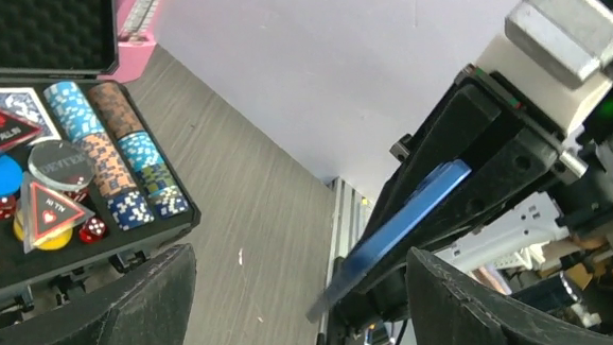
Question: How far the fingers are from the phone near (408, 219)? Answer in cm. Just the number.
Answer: 5.4

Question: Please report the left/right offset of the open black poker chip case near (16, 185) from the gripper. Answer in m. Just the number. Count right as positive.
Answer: -0.248

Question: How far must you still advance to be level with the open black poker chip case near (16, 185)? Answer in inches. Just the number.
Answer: 7.1

